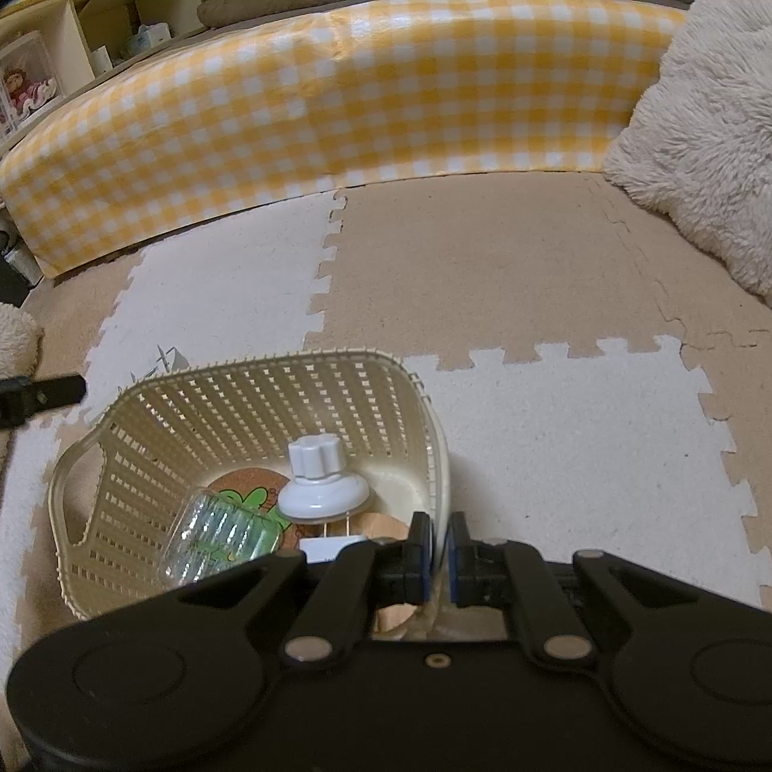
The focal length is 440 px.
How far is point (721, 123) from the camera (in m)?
0.26
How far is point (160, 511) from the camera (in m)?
0.23
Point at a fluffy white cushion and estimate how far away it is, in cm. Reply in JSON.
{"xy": [766, 138], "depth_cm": 22.8}
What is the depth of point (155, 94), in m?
0.30
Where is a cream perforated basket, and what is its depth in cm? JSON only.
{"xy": [173, 432], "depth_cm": 22.5}
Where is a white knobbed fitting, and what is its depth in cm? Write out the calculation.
Location: (321, 492)
Endpoints: (323, 433), (323, 521)
Size in the image = 521 − 433 = 88 px
Actual size ≈ 4.4 cm
Distance from the camera = focal length × actual size / size in the image = 440 × 4.4 / 88 = 22.0 cm
